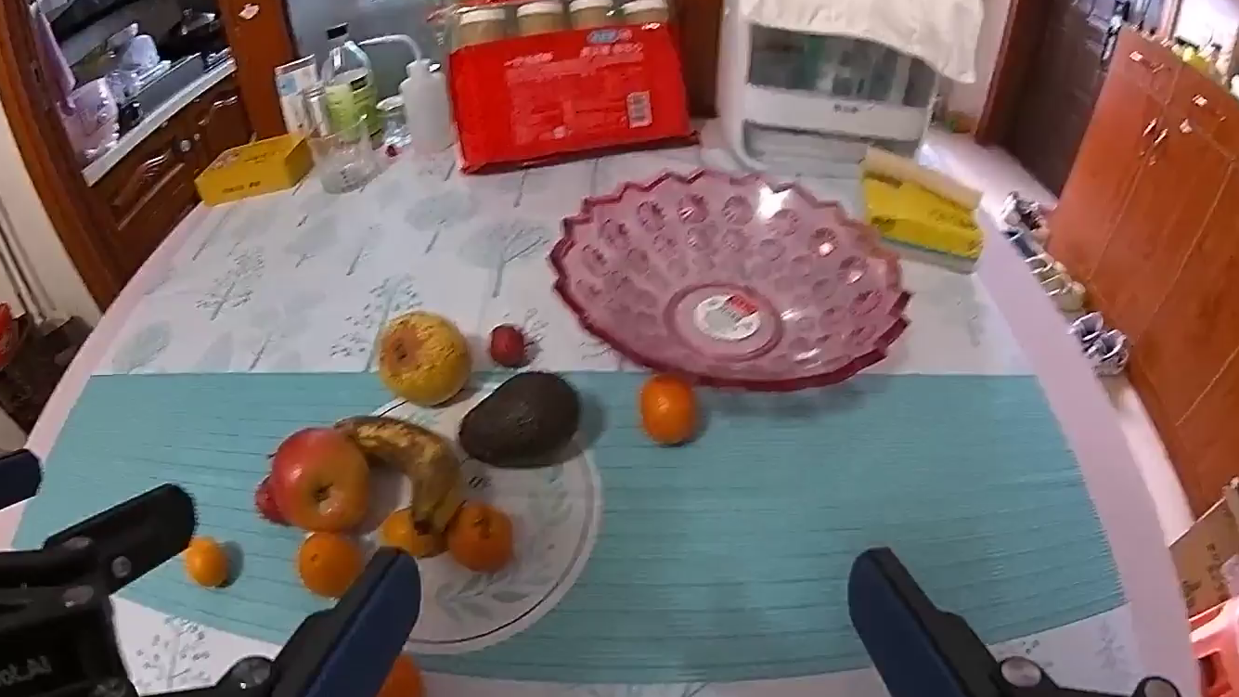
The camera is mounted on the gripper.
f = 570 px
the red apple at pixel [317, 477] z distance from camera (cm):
30.5
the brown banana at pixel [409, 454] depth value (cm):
34.2
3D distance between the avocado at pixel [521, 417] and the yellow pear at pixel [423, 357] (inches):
3.5
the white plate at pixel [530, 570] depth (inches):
12.9
